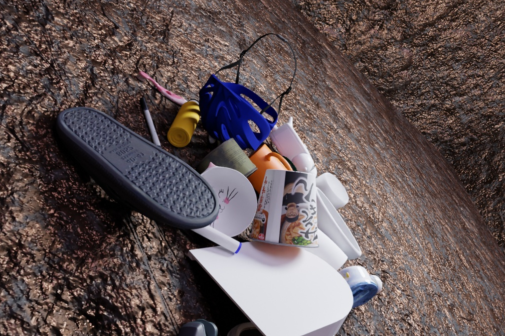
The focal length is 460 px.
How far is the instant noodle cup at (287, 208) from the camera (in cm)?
79.5
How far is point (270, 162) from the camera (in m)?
0.896
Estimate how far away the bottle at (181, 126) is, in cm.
88.6
